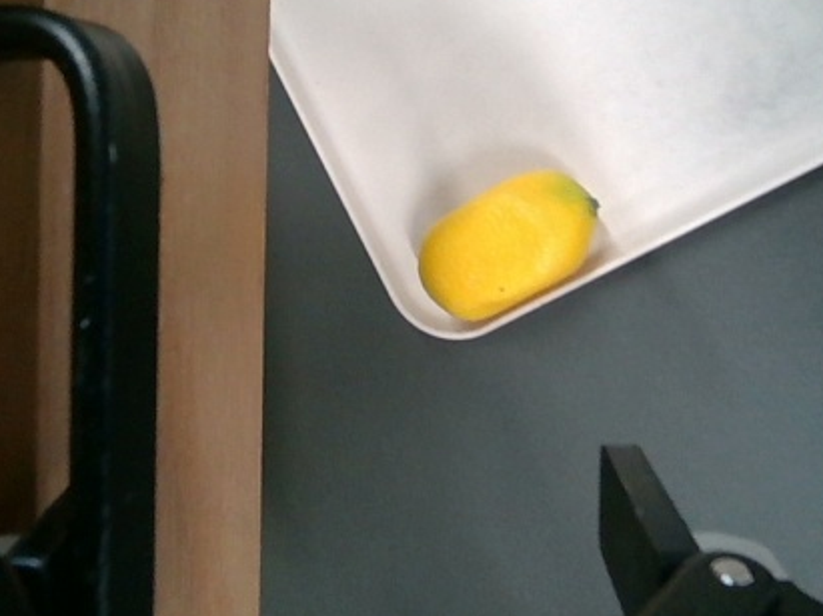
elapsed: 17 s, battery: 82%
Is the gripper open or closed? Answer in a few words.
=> Can't tell from this view
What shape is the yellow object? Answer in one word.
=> Oval
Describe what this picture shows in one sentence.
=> A yellow lemon-like fruit sits in the corner of a whitish tray on a dark grey surface, with a wooden piece and a black handle at the left and part of a black gripper at the lower right.
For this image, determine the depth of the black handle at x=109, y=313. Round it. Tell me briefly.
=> That's 11 cm.
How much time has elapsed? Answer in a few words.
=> 17 seconds
